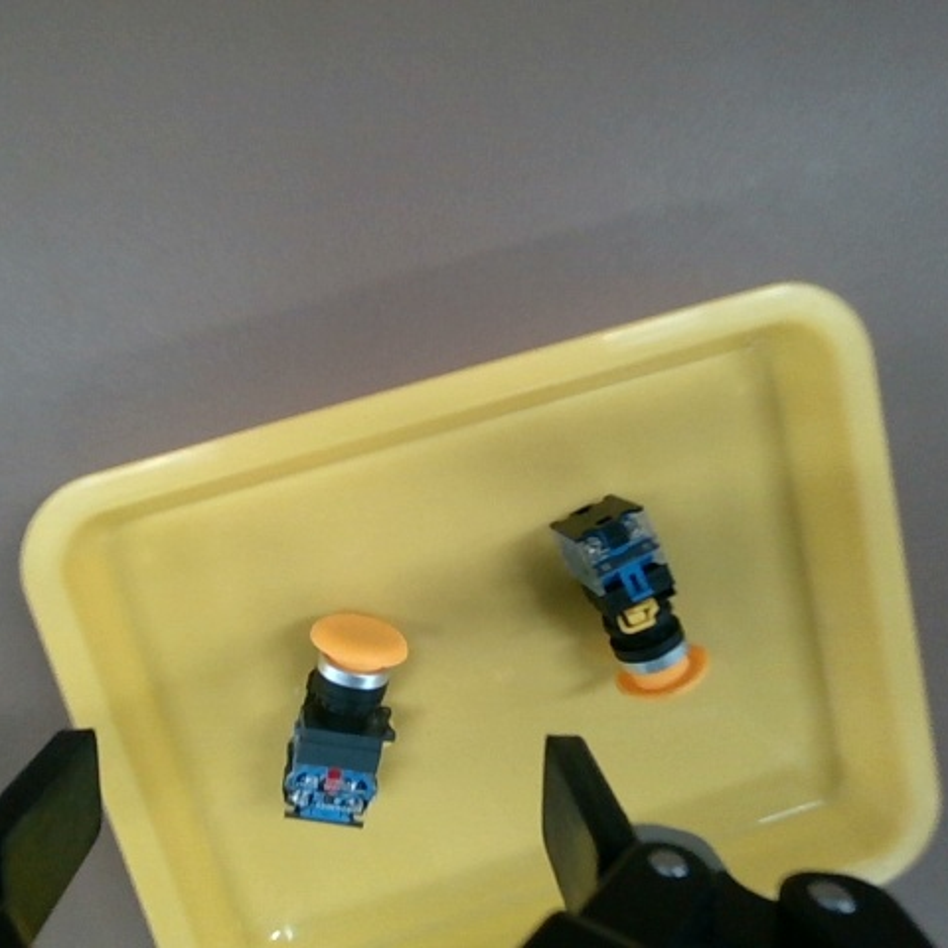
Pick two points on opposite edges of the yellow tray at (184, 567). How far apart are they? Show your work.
True size: about 33.2 cm
Edge pixels: (73, 715), (902, 570)
Size in the image = sqrt((902 - 73)^2 + (715 - 570)^2) = 842 px
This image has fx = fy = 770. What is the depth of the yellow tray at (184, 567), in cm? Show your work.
Depth = focal length * true size / size in the image = 770 * 33.2 / 842 = 30.4 cm
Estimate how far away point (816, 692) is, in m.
0.344
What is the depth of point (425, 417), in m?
0.279
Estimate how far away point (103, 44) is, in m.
0.281
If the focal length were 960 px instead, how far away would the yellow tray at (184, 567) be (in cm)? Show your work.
Depth = focal length * true size / size in the image = 960 * 33.2 / 842 = 37.9 cm
